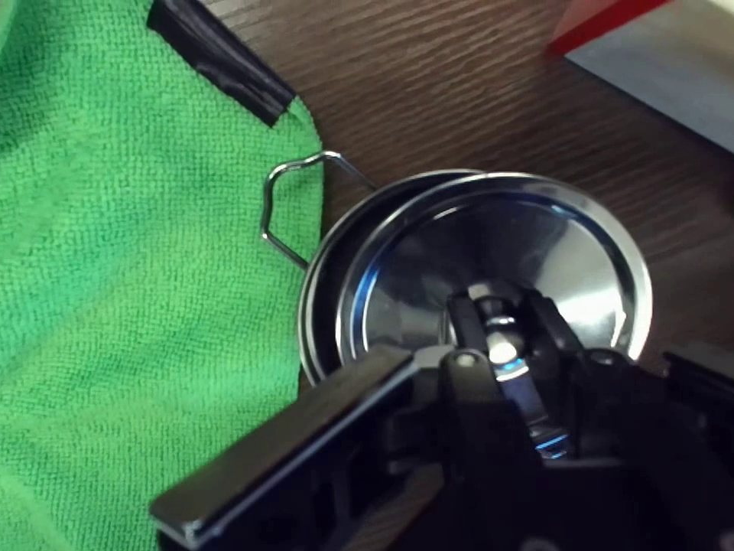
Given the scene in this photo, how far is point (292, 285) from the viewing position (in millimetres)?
204

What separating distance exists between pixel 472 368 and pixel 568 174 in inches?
4.01

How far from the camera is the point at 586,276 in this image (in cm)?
17.1

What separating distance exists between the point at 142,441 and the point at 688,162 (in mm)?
228

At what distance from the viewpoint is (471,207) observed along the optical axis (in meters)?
0.17

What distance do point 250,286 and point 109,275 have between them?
47mm

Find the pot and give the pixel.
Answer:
[317,314]

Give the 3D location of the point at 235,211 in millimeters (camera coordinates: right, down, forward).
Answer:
(-45, -22, 199)

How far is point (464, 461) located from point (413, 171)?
0.400 feet

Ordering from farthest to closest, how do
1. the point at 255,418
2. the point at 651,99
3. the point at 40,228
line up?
the point at 255,418, the point at 40,228, the point at 651,99

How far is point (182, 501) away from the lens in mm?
86

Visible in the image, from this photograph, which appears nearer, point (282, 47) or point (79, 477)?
point (282, 47)

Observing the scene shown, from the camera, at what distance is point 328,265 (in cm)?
17.8

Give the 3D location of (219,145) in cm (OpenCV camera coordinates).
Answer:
(-4.9, -4.3, 19.3)

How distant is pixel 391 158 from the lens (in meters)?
0.19

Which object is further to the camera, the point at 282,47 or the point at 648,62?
the point at 282,47

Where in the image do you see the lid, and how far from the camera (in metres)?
[490,229], 0.169 metres

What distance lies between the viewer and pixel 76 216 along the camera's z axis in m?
0.19

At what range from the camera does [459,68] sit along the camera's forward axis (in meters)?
0.18
